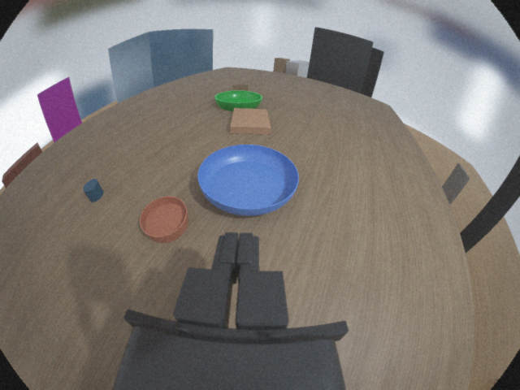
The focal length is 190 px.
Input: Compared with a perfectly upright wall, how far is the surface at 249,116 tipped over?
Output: approximately 90 deg
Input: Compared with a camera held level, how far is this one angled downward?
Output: approximately 45 deg
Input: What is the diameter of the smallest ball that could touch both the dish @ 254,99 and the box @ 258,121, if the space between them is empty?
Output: approximately 0.9 centimetres
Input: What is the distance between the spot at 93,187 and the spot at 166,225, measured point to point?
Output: approximately 15.0 centimetres
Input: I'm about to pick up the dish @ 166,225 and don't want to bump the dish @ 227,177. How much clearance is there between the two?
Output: approximately 2.6 centimetres
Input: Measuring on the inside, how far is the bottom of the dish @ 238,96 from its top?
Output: approximately 2.2 centimetres
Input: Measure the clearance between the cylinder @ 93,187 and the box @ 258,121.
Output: approximately 26.7 centimetres
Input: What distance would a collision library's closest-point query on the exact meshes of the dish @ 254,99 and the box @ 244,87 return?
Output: approximately 7.7 centimetres
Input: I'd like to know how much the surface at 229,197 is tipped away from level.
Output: approximately 0 deg
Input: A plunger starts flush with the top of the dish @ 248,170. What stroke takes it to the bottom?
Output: approximately 2.4 centimetres
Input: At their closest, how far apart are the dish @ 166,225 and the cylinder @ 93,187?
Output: approximately 11.1 centimetres
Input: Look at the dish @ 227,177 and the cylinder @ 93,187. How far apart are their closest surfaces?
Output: approximately 17.1 centimetres
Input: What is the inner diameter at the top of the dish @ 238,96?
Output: approximately 12.7 centimetres
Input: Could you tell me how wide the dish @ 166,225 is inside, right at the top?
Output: approximately 5.8 centimetres
